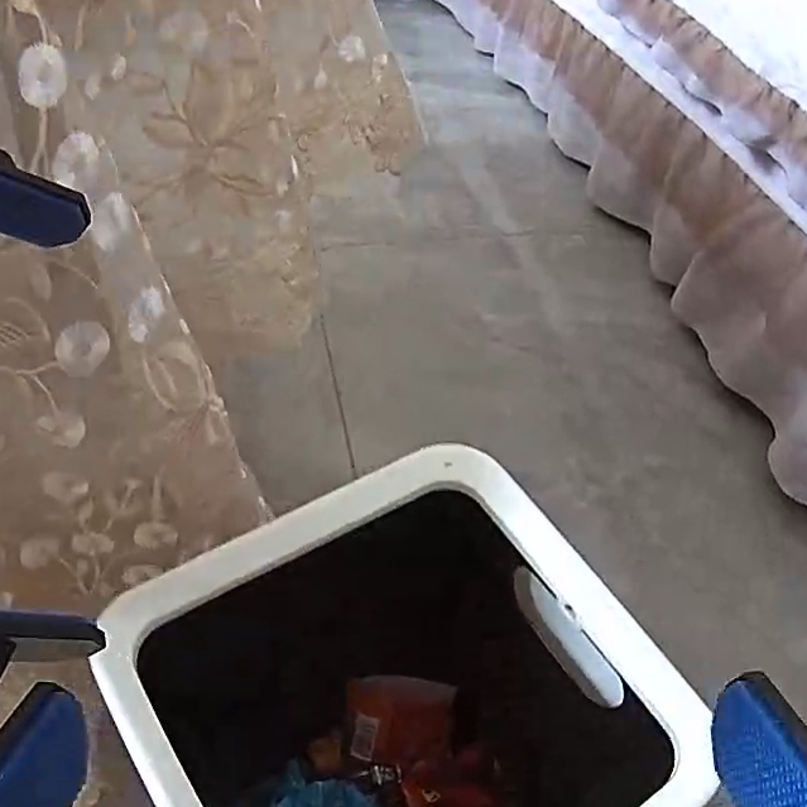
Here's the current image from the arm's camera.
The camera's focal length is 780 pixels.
- width of the red snack bag located at (397, 721)? [mm] Roughly is fine. Digits only.
= 69
- How far is the white square trash bin located at (432, 567) away from the red snack bag located at (397, 721)? [mm] Roughly is fine. Digits only.
= 131
- the depth at the red snack bag located at (397, 721)? [mm] Roughly is fine. Digits only.
= 490
- How far off is the white square trash bin located at (432, 567) from whoever took this picture? [mm] Roughly is fine. Digits only.
= 421
